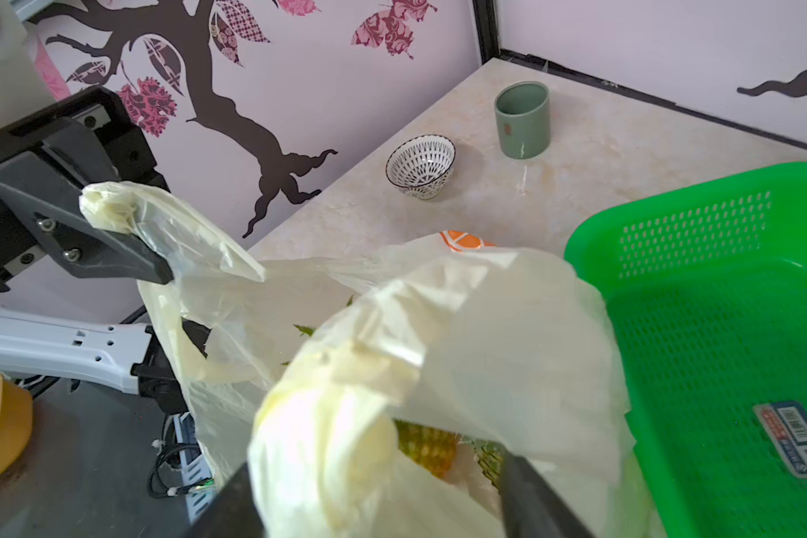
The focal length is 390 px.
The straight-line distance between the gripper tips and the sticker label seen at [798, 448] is forty-two centimetres.
